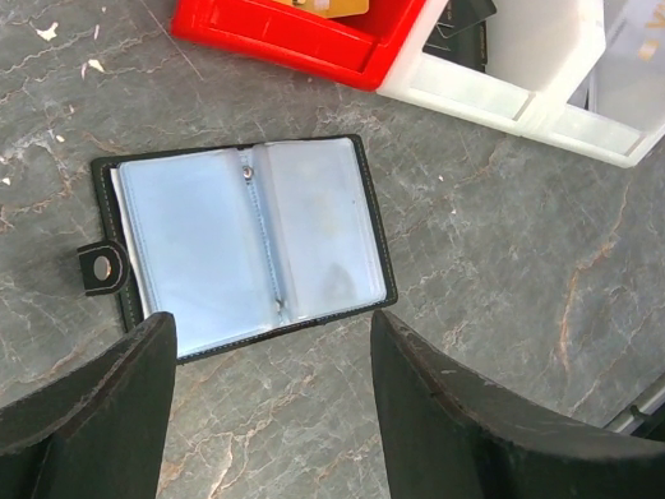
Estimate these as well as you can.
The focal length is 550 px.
**Question:** Give me the width of the wallet at (241, 248), please. (in cm) Round it. Don't use digits.
**Answer:** Ten centimetres.

**Question:** What depth would a depth sensor at the camera report for the red bin at (343, 50)? (in cm) Round it. Don't use digits.
**Answer:** Twenty-nine centimetres.

